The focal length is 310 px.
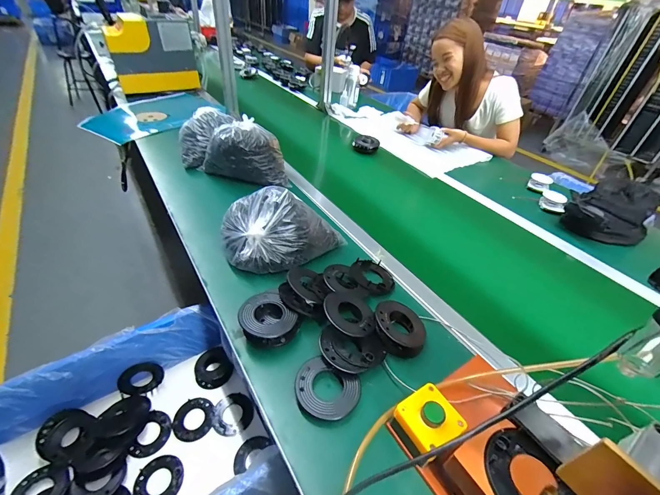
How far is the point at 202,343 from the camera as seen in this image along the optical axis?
2.698ft

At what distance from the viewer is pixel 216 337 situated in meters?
0.833

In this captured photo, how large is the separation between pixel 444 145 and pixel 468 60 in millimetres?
295

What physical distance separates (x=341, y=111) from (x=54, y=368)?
52.11 inches

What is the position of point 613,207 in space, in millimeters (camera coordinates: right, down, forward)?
(762, -108, 837)

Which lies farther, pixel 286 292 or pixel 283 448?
pixel 286 292

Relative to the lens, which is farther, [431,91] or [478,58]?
[431,91]

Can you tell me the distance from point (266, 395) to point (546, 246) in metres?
0.937

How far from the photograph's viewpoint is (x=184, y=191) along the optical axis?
3.044 ft

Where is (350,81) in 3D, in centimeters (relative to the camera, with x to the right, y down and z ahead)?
(9.2, -75.1, 141.6)

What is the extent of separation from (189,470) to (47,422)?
31.2cm

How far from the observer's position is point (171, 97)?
142.0 cm

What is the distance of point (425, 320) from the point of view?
590mm

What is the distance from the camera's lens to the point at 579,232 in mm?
842

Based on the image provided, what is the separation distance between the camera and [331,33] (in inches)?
49.37

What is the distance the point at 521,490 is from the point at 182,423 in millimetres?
710

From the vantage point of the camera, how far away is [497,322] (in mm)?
1110

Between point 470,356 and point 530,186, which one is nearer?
point 470,356

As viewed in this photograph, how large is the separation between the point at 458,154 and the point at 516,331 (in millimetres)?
661

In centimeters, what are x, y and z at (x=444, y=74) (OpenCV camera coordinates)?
(42.4, -64.3, 115.8)

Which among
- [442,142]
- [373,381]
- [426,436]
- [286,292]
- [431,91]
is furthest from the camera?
[431,91]

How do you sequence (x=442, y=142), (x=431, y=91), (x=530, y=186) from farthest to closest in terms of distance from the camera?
(x=431, y=91), (x=442, y=142), (x=530, y=186)

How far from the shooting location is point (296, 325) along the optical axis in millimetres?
523
